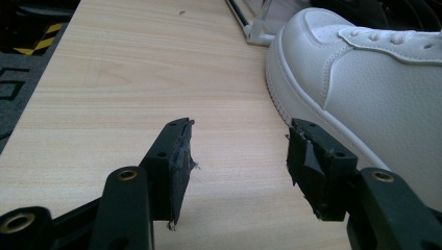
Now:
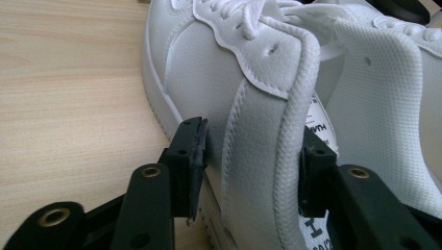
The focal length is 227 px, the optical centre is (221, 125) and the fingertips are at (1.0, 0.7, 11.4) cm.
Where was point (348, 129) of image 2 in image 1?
out of view
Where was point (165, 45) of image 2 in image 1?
[322, 69]
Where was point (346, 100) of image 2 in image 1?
out of view
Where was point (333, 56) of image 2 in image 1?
out of view
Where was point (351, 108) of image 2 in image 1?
out of view
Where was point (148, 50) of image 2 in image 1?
[291, 77]
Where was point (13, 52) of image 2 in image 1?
[171, 77]
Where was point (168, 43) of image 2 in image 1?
[326, 67]
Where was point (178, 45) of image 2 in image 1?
[339, 68]
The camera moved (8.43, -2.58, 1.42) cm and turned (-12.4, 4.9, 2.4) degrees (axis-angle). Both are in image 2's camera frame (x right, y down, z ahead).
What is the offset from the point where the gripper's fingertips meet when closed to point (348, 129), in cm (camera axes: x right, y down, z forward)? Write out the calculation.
Same point in image 1: out of view, so can't triangulate
Depth by eye ≈ 11.2 cm
Right of the camera = (x − centre x) × depth / focal length = (348 − 221) × 11.2 / 227 = 6.3 cm
Down from the camera = (y − centre y) × depth / focal length = (129 − 125) × 11.2 / 227 = 0.2 cm
Offset = (right, down, depth) − fingertips = (6.3, 0.2, 11.2) − (1.0, 0.7, 11.4) = (5.3, -0.5, -0.2) cm
Between the fingers? no
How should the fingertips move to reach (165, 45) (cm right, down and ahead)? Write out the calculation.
Same point in image 1: (322, 69)
Lens distortion: small
Without the rotation = (322, 69) rotated by (12.4, -4.9, -2.4) degrees = (303, 12)
Parallax in x = 303 − 165 = 138 px
Pixels from centre = 303 − 221 = 82 px
Depth = (focal length × move right − pixels from centre × move ahead) / parallax = (227 × 8.43 − 82 × 1.42) / 138 = (1913.61 − 116.44) / 138 = 1797.17 / 138 = 13.0 cm
Right of the camera = (x − centre x) × depth / focal length = (165 − 221) × 13.0 / 227 = -3.2 cm
Down from the camera = (y − centre y) × depth / focal length = (45 − 125) × 13.0 / 227 = -4.6 cm
Offset = (right, down, depth) − fingertips = (-3.2, -4.6, 13.0) − (1.0, 0.7, 11.4) = (-4.2, -5.3, 1.6) cm
Between the fingers? no
